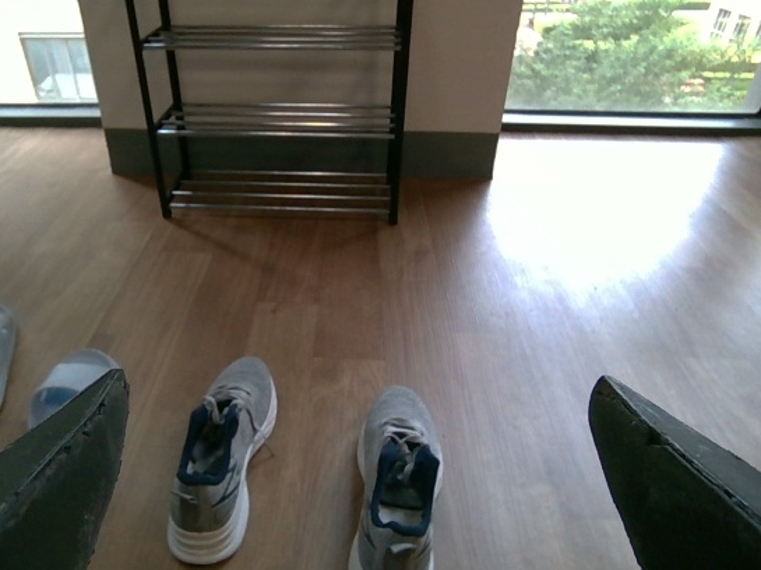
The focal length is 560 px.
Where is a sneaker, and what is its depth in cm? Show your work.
Location: (232, 425)
Edges: (193, 564), (249, 357)
Span in pixels = sqrt((249 - 193)^2 + (564 - 357)^2) = 214 px
Actual span ≈ 23.9 cm
Depth = focal length * actual span / span in pixels = 560 * 23.9 / 214 = 62.5 cm
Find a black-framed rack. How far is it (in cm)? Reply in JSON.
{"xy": [319, 192], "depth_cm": 131.2}
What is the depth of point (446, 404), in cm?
76.0
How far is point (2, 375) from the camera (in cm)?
79.1
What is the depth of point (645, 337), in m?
0.869
